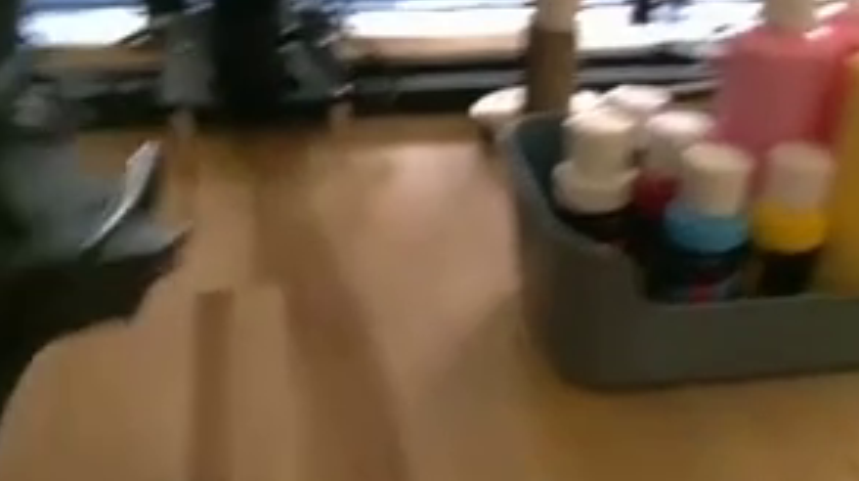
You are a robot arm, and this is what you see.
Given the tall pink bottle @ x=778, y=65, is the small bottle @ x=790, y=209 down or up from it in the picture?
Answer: down
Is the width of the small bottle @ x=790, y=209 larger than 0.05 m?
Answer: no
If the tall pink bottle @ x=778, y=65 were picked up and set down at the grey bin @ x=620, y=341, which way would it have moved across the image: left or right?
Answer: left
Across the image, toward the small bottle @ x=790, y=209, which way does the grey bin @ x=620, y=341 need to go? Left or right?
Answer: right
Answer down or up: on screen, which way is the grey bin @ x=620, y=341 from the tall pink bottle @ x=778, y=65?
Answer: down
